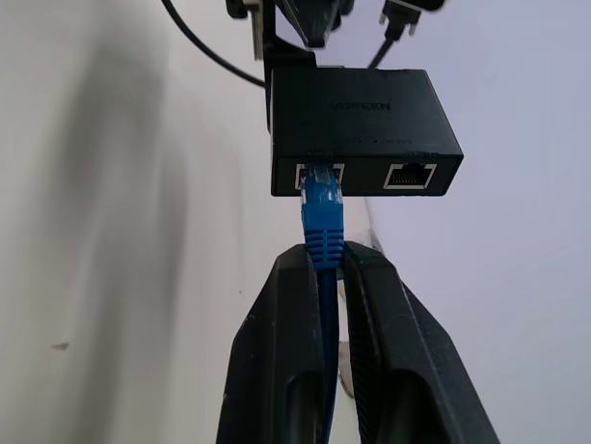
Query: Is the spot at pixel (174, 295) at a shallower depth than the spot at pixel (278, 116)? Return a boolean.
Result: False
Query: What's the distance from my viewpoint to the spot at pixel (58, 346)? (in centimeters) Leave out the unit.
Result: 13.0
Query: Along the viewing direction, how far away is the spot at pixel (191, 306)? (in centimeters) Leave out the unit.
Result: 20.9
